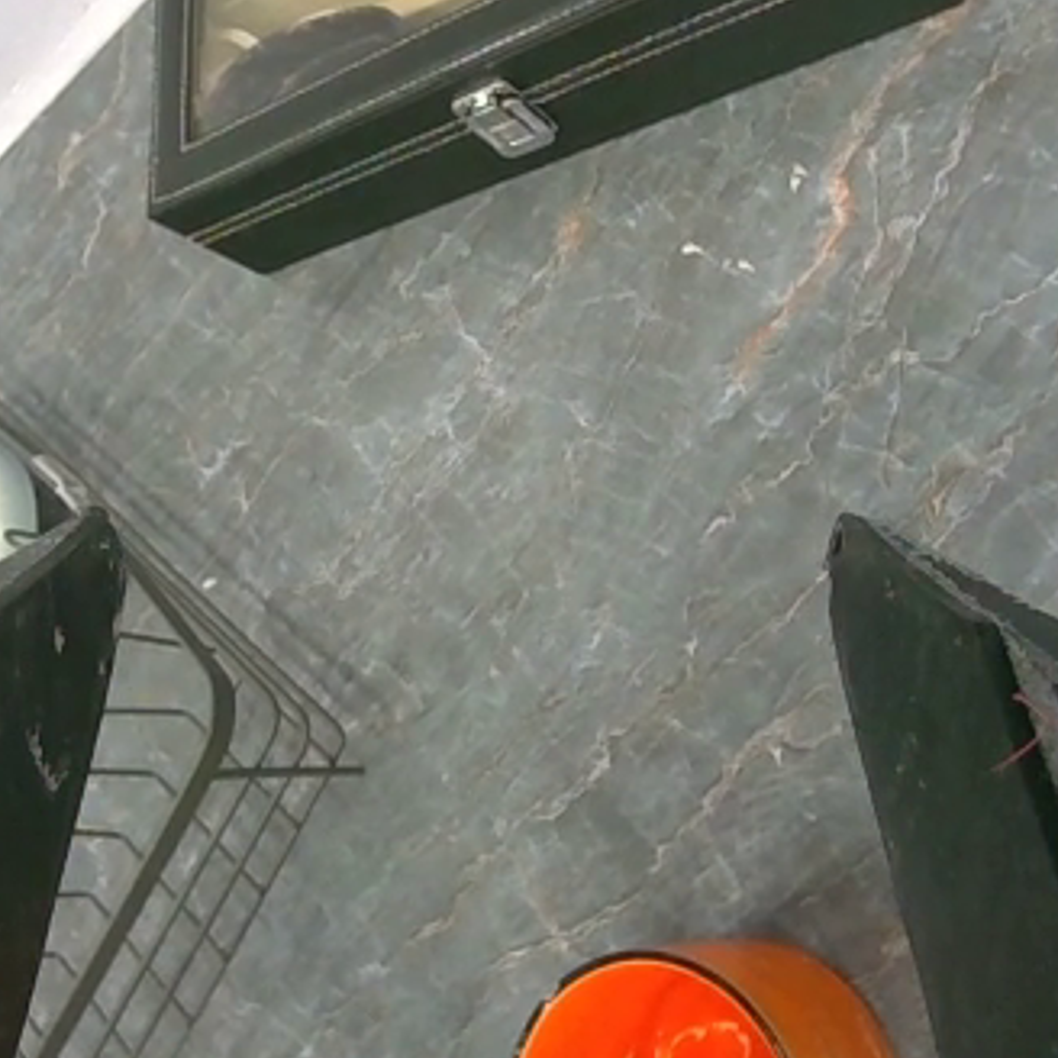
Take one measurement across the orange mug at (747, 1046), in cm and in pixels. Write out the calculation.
Real span ≈ 10.9 cm
Edges: (520, 1046), (888, 1046)
Span in the image = 888 - 520 = 368 px
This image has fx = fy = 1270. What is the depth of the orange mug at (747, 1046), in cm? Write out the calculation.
Depth = focal length * real span / span in the image = 1270 * 10.9 / 368 = 37.6 cm
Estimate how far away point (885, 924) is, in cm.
38.2
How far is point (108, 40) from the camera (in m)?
0.748
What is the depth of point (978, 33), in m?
0.444
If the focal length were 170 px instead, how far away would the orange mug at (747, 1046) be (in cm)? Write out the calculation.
Depth = focal length * real span / span in the image = 170 * 10.9 / 368 = 5.0 cm
